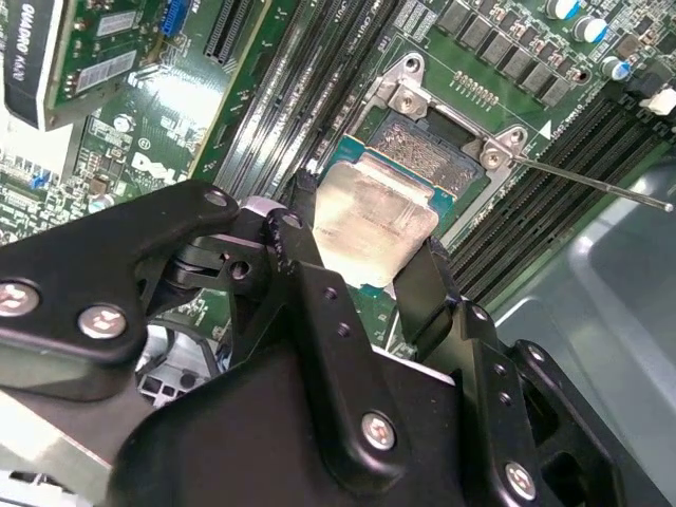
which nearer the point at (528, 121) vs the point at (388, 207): the point at (388, 207)
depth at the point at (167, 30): 0.151 m
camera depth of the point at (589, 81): 0.167 m
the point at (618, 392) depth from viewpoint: 0.161 m
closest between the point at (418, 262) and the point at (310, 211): the point at (310, 211)
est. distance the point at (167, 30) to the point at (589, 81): 0.165 m
